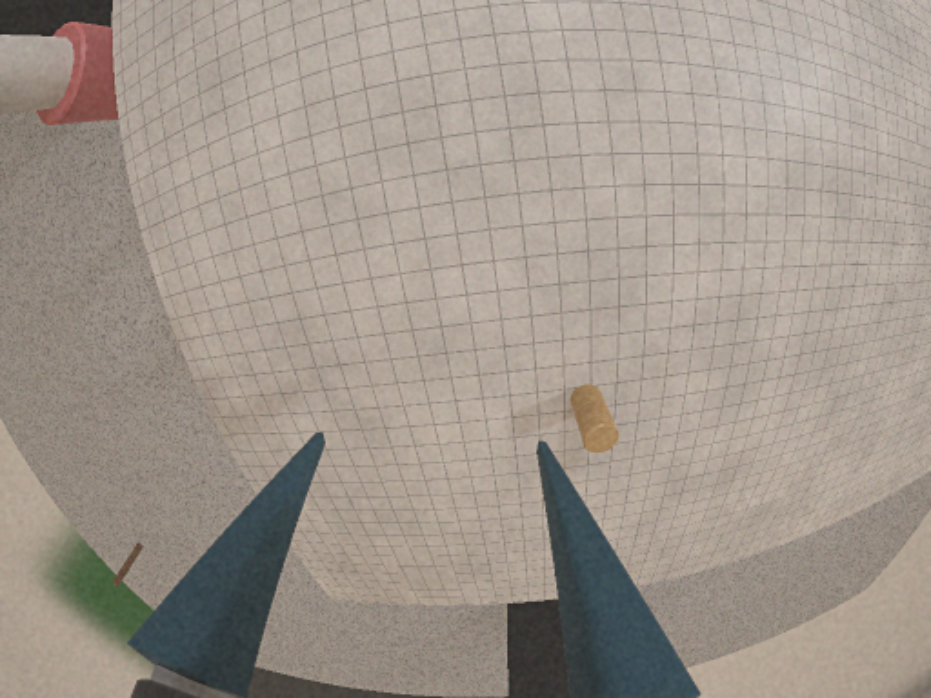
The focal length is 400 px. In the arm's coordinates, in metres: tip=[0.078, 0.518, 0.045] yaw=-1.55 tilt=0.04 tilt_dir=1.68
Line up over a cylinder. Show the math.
Cylinder: at (593, 418)
Where the gripper would land: (457, 293)
Gap right in the image ≈ 0.084 m
Gap up in the image ≈ -0.061 m
Image right, in the arm's axes = (cos(yaw), sin(yaw)) = (cos(-1.55), sin(-1.55)) = (0.021, -1.000)
Image up, in the arm's axes = (-sin(yaw), cos(yaw)) = (1.000, 0.021)
Move = gap right * image right + gap up * image up = 0.084 * (0.021, -1.000) + (-0.061) * (1.000, 0.021) = (-0.059, -0.085) m
New position = tip + move = (0.078, 0.518) + (-0.059, -0.085) = (0.019, 0.433) m
Length of the move = sqrt((-0.059)^2 + (-0.085)^2) = 0.103 m
Lined up before the move (within 0.02 m)? 0.103 >= 0.02, so no
